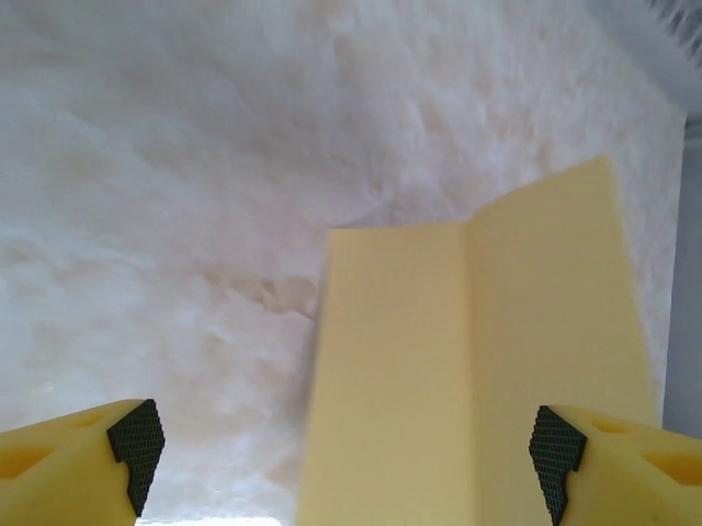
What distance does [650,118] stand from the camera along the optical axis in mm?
600

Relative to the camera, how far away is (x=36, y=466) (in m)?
0.065

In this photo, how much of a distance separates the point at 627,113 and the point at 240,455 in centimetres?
61.8

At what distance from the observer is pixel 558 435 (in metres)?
0.085

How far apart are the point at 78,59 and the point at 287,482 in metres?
0.277

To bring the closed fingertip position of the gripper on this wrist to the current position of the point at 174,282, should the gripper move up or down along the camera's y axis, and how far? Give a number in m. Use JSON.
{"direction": "up", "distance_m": 0.025}

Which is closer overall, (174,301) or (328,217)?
(174,301)

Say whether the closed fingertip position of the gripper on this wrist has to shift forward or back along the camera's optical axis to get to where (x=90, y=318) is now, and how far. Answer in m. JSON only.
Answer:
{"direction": "forward", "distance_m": 0.130}

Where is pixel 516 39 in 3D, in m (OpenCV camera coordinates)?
(0.175, -0.230, 0.434)

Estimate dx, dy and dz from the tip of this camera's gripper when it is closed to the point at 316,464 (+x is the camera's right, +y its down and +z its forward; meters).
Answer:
(-0.018, 0.090, 0.177)

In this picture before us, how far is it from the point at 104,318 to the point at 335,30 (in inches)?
9.85

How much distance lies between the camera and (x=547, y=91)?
46.2 cm

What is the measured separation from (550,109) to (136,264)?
43.9cm

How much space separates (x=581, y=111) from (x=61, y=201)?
20.80 inches

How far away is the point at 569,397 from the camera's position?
192 mm

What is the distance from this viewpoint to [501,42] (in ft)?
1.381

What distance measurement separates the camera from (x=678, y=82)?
2.046 ft

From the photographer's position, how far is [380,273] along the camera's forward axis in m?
0.297

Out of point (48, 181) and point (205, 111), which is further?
point (205, 111)

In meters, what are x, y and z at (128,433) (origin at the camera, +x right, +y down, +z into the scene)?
(-0.042, 0.032, 0.083)

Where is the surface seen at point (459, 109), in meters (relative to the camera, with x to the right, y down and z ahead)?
(0.103, -0.141, 0.383)

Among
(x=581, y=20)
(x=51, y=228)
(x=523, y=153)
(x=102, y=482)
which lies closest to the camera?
(x=102, y=482)

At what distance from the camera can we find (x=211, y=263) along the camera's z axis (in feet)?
0.851

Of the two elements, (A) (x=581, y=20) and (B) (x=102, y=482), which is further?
(A) (x=581, y=20)

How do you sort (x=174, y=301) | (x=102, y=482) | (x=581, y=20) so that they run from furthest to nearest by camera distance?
(x=581, y=20) → (x=174, y=301) → (x=102, y=482)

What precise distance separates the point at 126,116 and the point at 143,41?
4.6 centimetres

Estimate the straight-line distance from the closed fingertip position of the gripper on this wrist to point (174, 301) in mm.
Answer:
183
